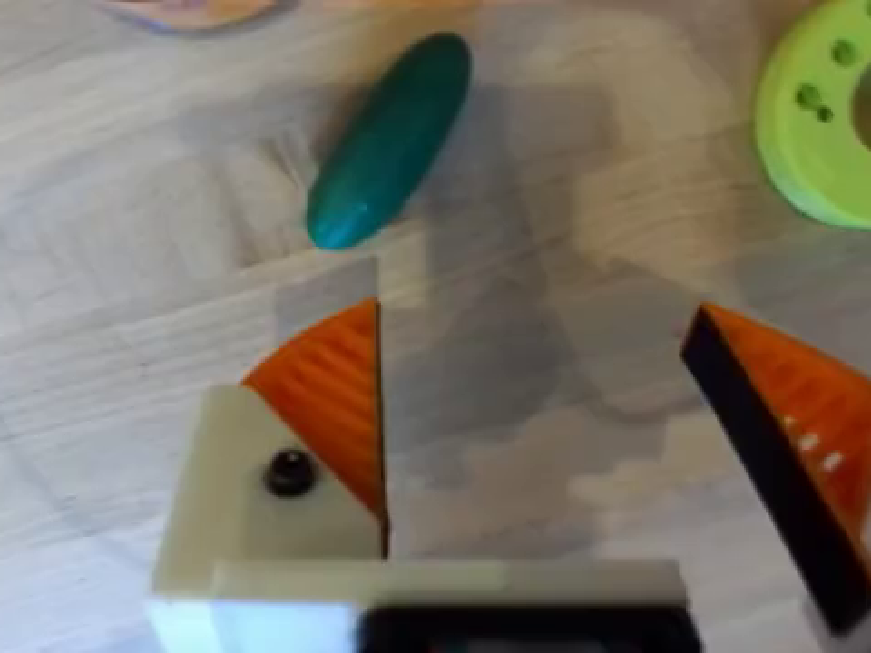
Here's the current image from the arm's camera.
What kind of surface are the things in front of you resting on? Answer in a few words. A pale wood-grain surface
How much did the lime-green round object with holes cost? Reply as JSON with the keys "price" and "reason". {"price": null, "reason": "The photo doesn't show what it cost."}
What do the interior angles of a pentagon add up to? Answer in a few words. 540 degrees
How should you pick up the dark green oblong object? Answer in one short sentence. Grip it gently across its narrow middle so it doesn't roll or slip away.
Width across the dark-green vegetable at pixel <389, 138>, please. 1.4 inches
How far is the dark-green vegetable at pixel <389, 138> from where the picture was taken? 9.6 inches
